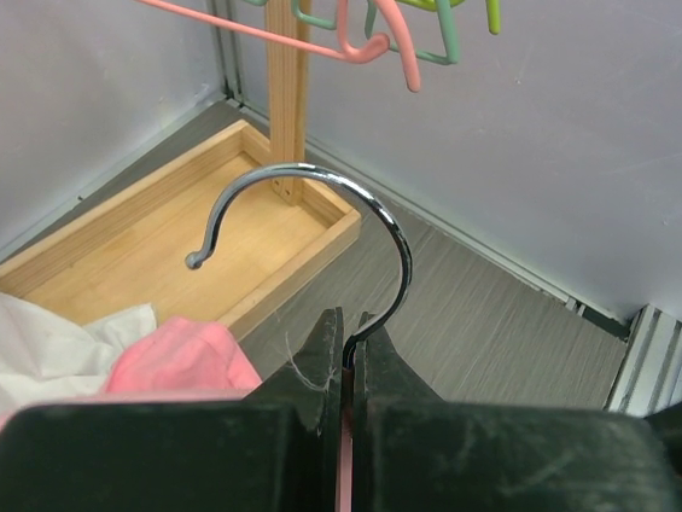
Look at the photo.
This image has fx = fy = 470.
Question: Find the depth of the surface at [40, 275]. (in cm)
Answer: 57 cm

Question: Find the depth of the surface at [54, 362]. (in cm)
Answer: 48 cm

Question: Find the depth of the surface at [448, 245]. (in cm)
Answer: 66 cm

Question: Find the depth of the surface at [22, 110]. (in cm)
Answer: 55 cm

